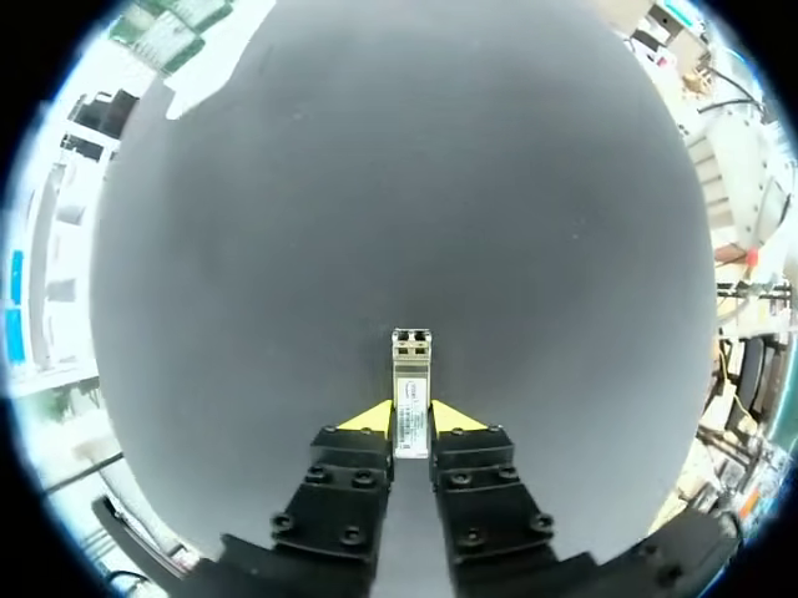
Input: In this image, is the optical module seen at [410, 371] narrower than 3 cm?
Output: yep
